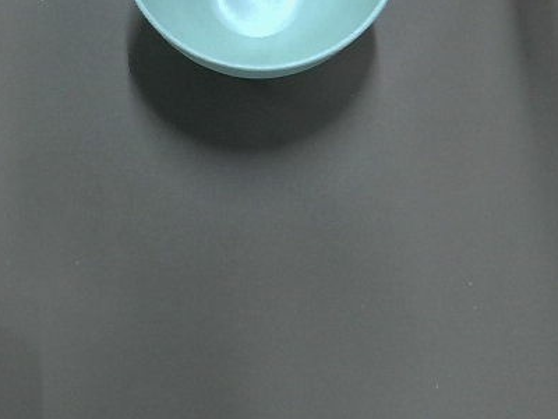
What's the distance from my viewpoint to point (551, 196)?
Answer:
34.8 cm.
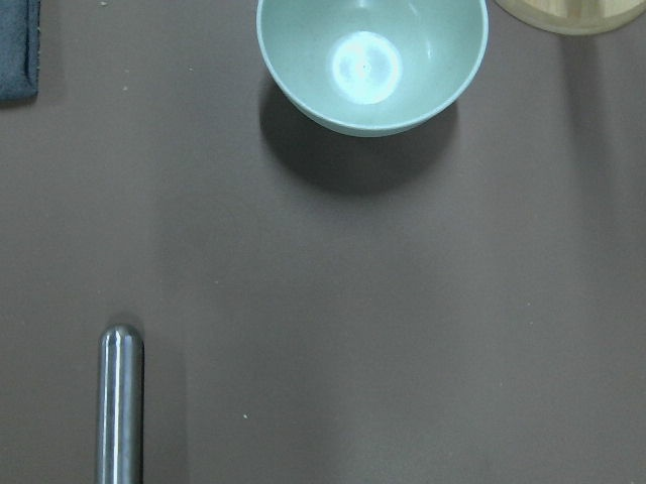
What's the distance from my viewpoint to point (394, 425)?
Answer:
28.8 cm.
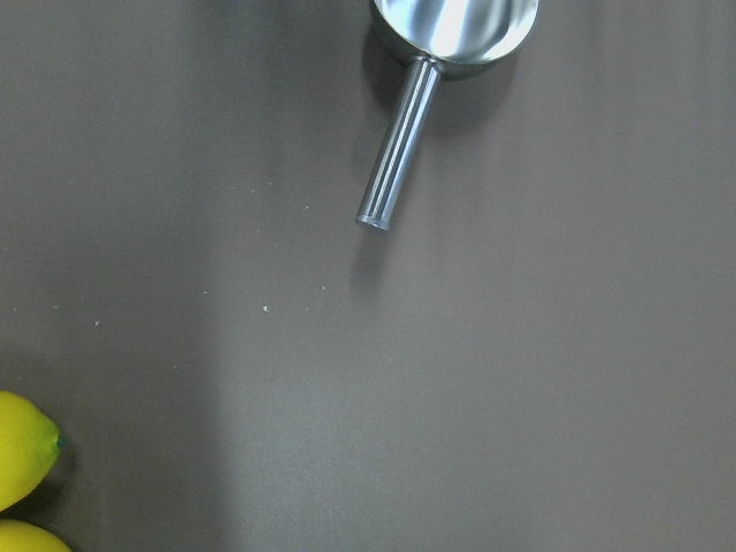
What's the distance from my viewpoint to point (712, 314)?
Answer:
35.6 cm.
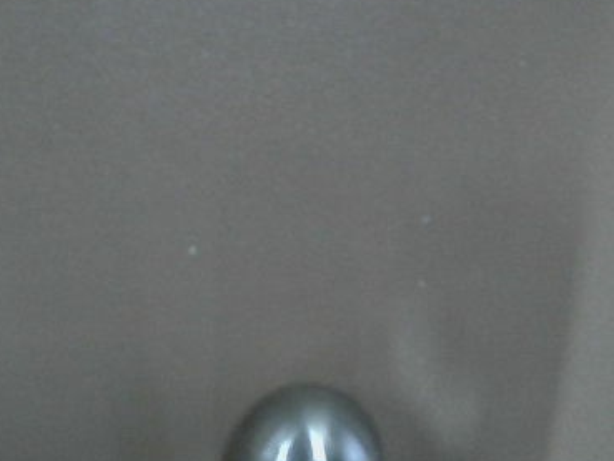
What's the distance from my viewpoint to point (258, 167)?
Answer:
12.6 cm.
